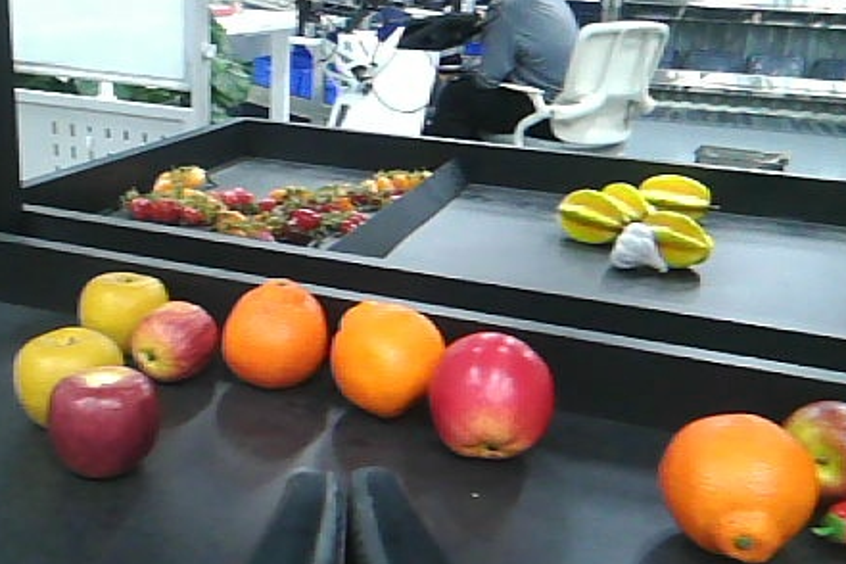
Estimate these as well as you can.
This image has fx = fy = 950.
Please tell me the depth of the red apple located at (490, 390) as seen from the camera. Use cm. Around 69.8 cm.
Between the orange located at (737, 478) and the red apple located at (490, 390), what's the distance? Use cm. Close to 17.8 cm.
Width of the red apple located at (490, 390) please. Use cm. Close to 9.4 cm.
